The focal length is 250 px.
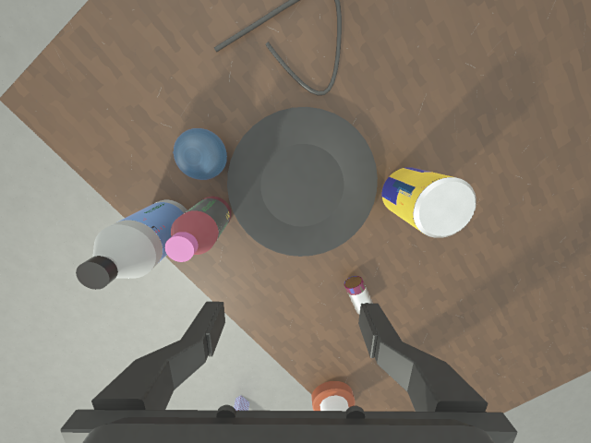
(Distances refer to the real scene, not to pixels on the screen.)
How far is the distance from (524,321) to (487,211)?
0.26m

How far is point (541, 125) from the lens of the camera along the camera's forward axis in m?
0.37

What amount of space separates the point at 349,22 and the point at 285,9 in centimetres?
8.3

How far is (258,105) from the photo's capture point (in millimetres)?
343

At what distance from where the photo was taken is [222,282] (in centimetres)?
43.1

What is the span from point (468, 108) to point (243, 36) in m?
0.33

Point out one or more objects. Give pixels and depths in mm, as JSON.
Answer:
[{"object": "bottle", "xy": [198, 229], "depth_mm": 282}, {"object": "plate", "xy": [302, 181], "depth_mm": 375}, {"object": "can", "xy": [429, 200], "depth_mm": 282}, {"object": "ball", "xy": [199, 153], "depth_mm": 298}, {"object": "battery", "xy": [357, 292], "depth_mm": 409}]

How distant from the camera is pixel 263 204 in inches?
15.11

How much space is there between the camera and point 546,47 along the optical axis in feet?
1.09

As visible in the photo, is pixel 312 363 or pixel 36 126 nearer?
pixel 36 126

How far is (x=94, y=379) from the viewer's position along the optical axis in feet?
4.96

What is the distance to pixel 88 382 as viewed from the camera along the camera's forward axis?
1.52 m

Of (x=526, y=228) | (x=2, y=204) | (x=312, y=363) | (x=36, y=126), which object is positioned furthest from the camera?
(x=2, y=204)

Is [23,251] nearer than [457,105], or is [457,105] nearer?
[457,105]

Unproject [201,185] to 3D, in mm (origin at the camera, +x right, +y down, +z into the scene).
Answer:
(-143, -54, 376)

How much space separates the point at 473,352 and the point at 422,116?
0.48m

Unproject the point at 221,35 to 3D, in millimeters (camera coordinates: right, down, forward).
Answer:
(-95, -238, 315)

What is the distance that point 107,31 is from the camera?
0.31m
